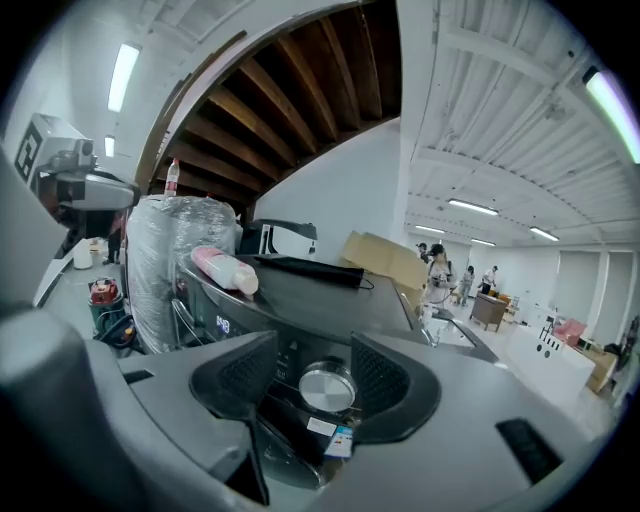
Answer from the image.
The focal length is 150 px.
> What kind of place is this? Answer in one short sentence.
It is a large indoor room with white walls, like a workshop or lab.
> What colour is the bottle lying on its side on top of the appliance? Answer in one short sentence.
The bottle is pink and white.
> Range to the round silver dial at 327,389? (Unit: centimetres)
12.8 cm.
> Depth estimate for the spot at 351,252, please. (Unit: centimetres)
94.6 cm.
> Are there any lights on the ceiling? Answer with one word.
Yes
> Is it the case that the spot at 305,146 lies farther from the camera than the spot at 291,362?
Yes.
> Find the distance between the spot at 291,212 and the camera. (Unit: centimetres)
172.7 cm.
